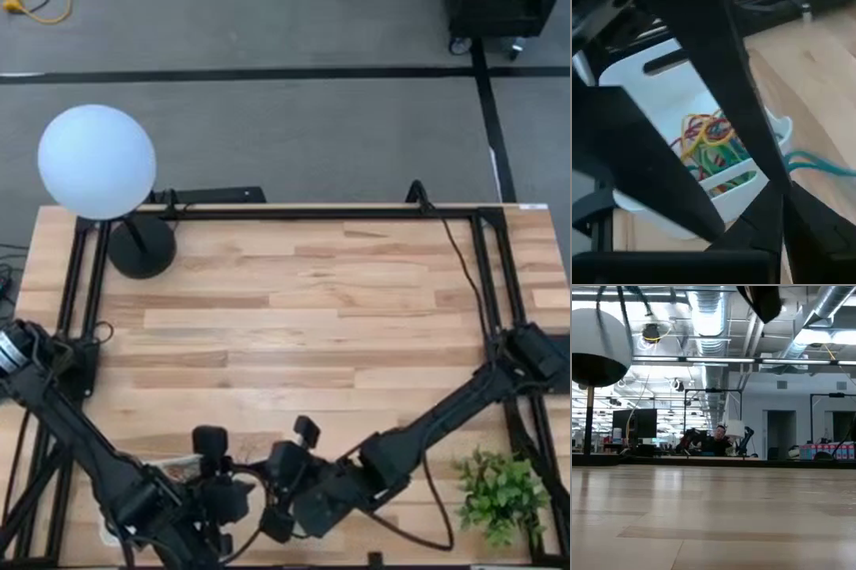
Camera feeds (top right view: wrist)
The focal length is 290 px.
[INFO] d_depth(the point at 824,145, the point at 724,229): 17.4 cm
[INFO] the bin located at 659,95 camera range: 36.7 cm
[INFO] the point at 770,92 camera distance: 35.6 cm
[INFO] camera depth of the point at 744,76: 8.1 cm
